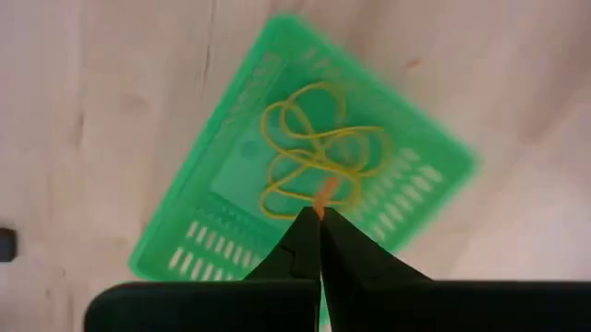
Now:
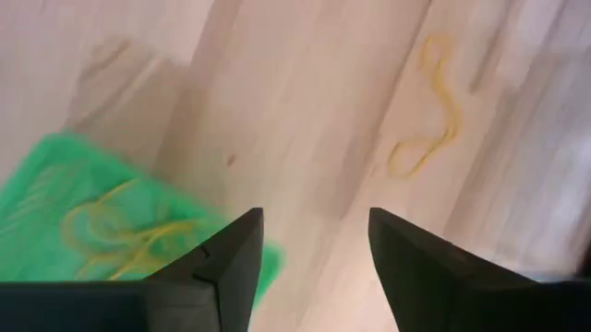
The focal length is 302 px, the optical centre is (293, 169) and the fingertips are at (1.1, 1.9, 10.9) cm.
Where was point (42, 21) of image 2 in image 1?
out of view
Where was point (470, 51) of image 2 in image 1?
out of view
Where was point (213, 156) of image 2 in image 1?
[392, 59]
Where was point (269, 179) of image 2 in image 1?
[446, 88]
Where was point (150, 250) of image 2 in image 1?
[326, 153]
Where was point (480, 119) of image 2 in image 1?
out of view
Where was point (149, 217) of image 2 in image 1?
[327, 120]
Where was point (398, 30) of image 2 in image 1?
out of view
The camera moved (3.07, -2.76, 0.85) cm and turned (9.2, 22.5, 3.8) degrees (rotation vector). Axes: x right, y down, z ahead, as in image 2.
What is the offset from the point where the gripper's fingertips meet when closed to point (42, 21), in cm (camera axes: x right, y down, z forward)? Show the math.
Match in image 1: out of view, so can't triangulate
Estimated depth ~ 14.2 cm
Right of the camera ~ -11.9 cm
Down from the camera ~ -7.1 cm
From the fingertips = (right, down, depth) - fingertips = (-11.9, -7.1, 14.2) - (1.1, 1.9, 10.9) = (-13.0, -9.0, 3.3) cm
Between the fingers? no
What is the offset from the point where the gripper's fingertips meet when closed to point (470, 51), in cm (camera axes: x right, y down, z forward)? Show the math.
Match in image 1: out of view, so can't triangulate
Estimated depth ~ 24.4 cm
Right of the camera ~ 14.5 cm
Down from the camera ~ -9.7 cm
From the fingertips = (right, down, depth) - fingertips = (14.5, -9.7, 24.4) - (1.1, 1.9, 10.9) = (13.4, -11.6, 13.5) cm
Between the fingers? no
